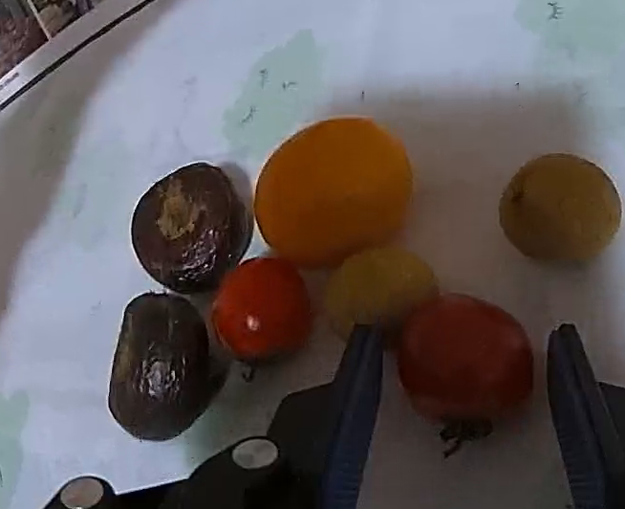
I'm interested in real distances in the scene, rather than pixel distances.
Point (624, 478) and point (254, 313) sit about 10 cm from each other.
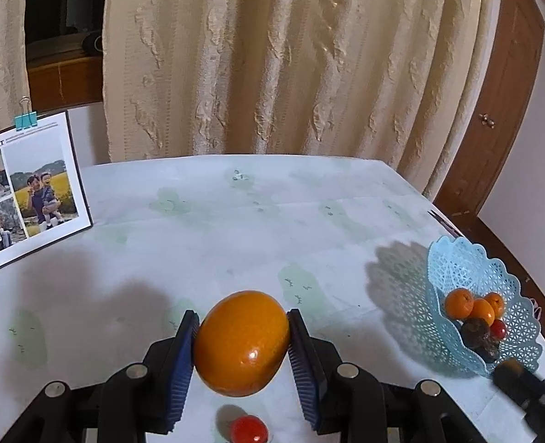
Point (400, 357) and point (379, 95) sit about 72 cm from each other.
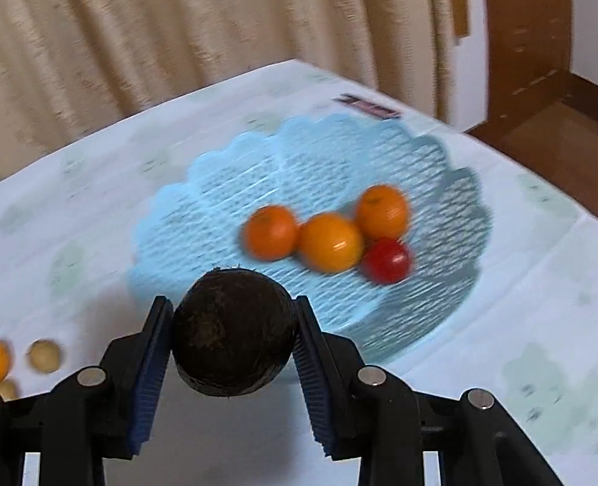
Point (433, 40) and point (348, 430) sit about 101 cm from each other.
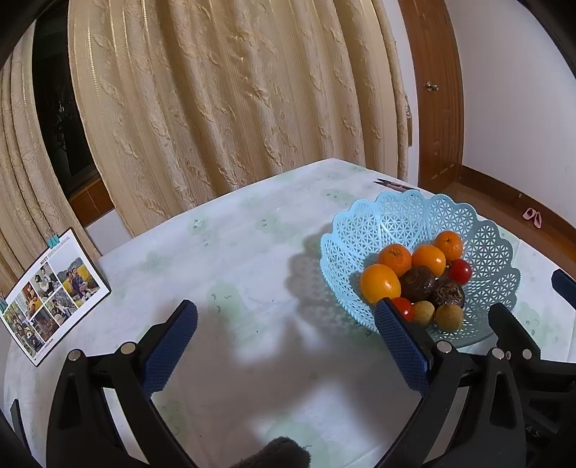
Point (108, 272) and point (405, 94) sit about 149 cm from each other.
